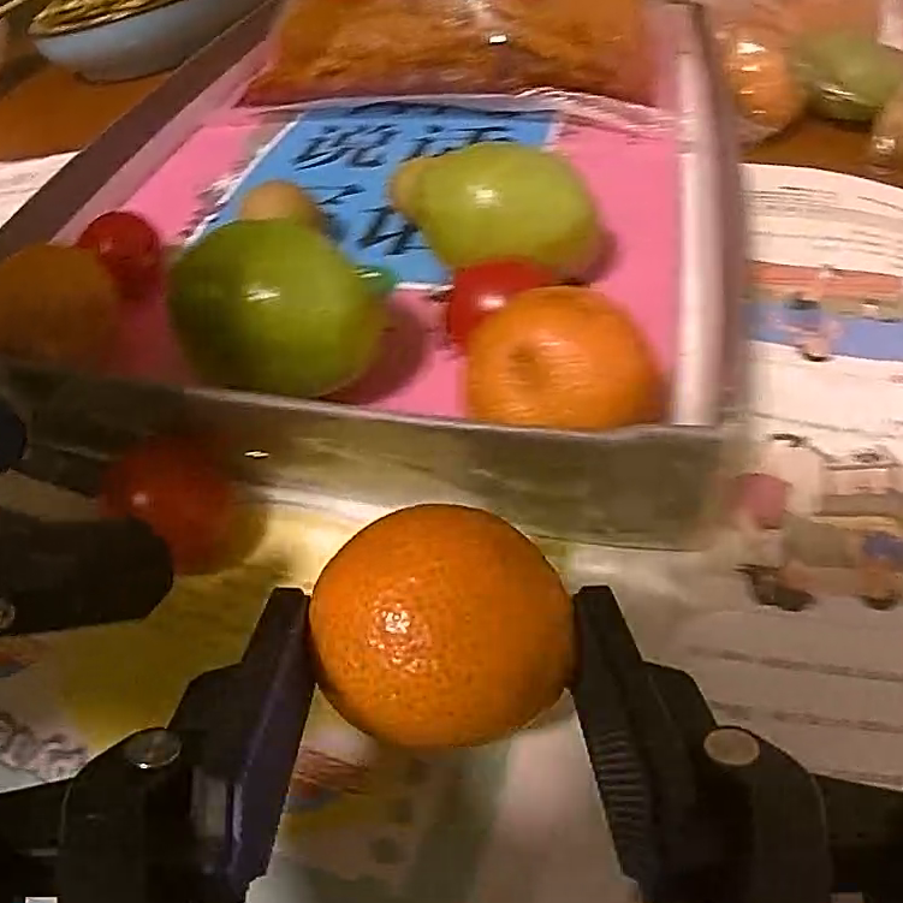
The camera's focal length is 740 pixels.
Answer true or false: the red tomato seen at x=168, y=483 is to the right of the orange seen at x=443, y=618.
False.
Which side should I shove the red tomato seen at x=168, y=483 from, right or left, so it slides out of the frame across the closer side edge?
Right.
